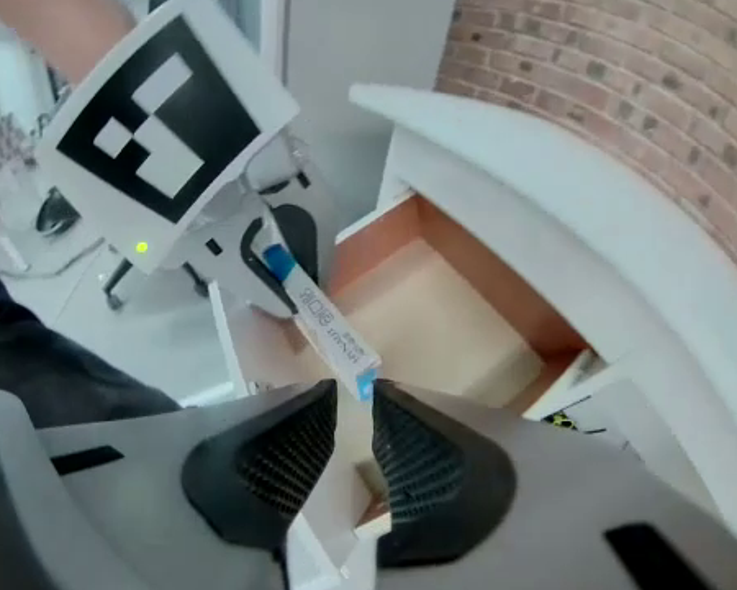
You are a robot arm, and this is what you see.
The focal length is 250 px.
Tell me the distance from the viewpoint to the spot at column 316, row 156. 58 cm.
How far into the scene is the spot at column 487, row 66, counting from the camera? 45 cm.
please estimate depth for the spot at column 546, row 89 38 cm.
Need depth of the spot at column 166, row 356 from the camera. 74 cm.
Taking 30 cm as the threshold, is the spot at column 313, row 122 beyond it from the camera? Yes.
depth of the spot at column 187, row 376 75 cm.
